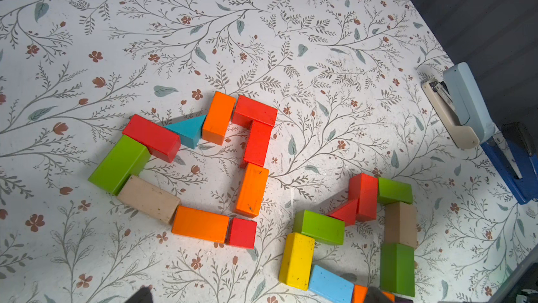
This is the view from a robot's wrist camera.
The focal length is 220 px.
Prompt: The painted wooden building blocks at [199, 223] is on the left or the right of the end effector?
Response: In the photo, the painted wooden building blocks at [199, 223] is found to the left of the gripper.

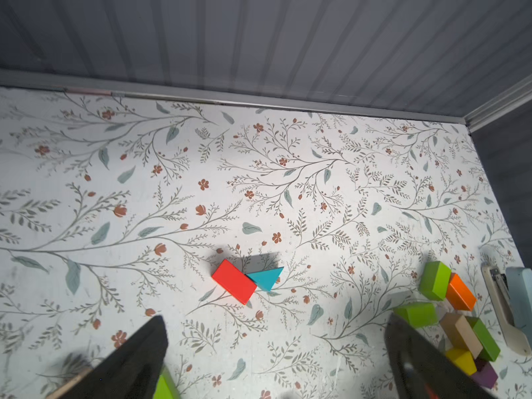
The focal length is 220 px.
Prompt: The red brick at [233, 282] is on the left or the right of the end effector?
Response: In the photo, the red brick at [233, 282] is found to the left of the gripper.

